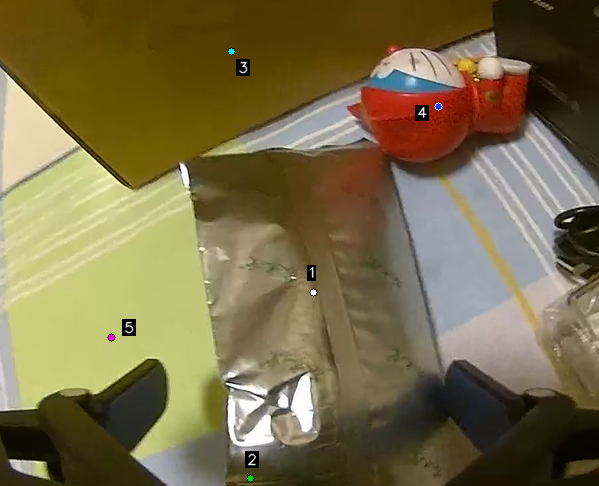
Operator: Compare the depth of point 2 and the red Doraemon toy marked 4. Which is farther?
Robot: The red Doraemon toy marked 4
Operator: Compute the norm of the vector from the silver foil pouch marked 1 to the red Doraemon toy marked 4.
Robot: 8.2 centimetres
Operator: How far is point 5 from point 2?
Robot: 11.5 centimetres
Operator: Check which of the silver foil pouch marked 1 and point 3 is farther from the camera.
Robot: Point 3
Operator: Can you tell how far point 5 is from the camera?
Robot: 20.2 centimetres
